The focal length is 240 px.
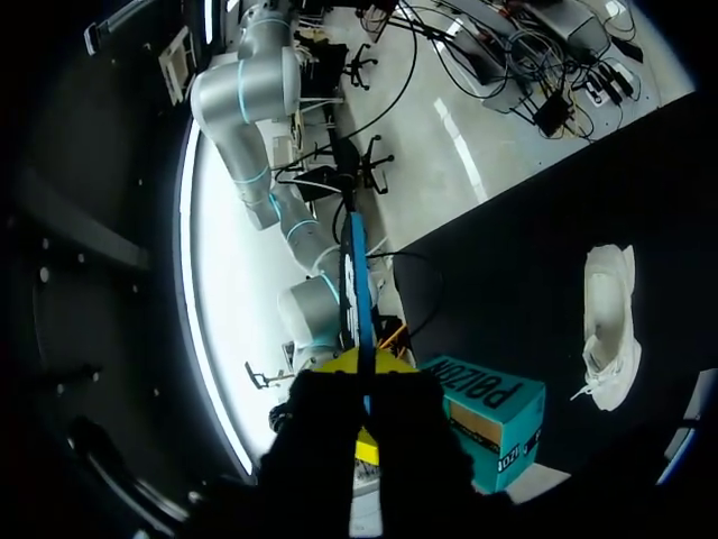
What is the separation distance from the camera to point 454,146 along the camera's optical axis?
4.578ft

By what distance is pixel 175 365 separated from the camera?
212.5cm

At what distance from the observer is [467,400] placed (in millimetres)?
419

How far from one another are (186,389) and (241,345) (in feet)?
3.50

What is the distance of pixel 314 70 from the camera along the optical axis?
1.99 m

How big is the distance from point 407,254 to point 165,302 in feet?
10.14

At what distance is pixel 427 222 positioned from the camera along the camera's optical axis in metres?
1.92

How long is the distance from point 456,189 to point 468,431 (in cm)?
145.6

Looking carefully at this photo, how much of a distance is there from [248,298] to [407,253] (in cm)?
266.2

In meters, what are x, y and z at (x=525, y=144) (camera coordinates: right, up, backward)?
(0.821, 0.609, -0.873)

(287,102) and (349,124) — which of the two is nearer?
(287,102)

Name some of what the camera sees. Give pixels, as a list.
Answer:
- insole [357,294]

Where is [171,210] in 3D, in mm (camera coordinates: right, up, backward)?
(-2682, 753, -2424)

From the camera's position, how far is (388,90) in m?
1.93

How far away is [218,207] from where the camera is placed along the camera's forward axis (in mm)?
2904

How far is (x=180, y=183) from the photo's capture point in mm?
2444

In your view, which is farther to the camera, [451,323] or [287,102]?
[451,323]

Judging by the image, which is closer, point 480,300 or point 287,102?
point 287,102
